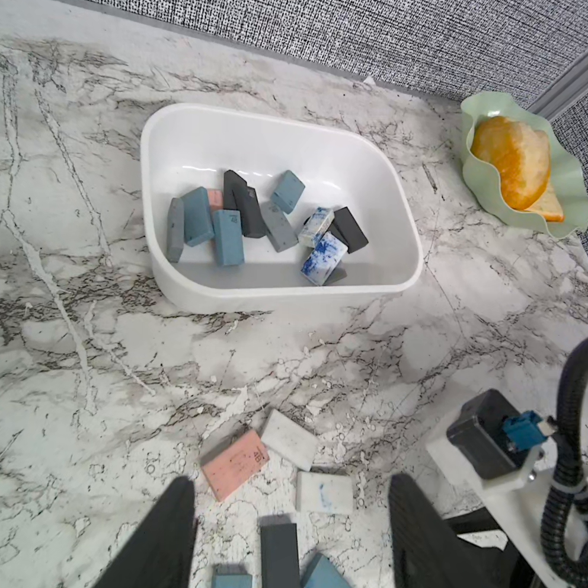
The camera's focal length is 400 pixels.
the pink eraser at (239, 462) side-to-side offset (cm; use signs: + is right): -3.2
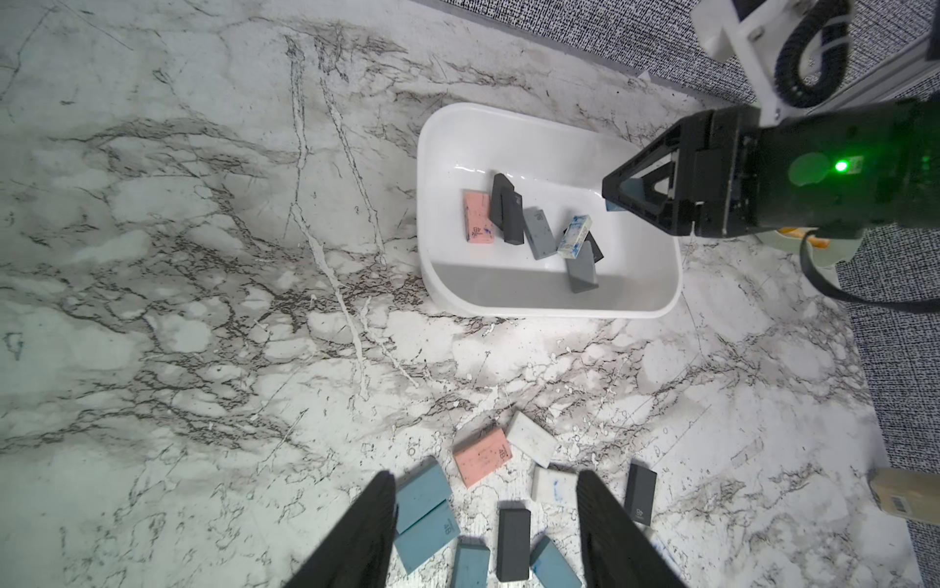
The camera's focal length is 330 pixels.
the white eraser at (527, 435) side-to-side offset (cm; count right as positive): 3.9
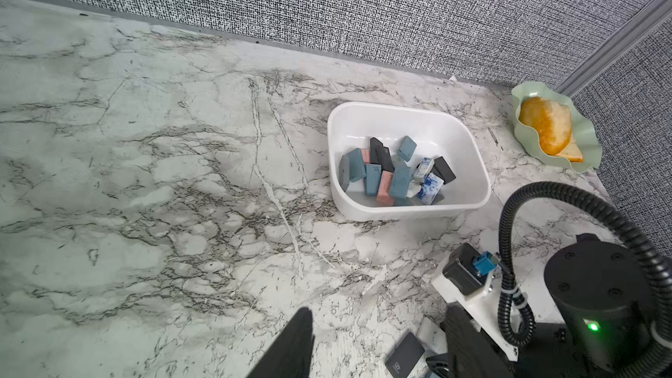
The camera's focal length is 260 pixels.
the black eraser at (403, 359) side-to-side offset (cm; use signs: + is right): 3.3
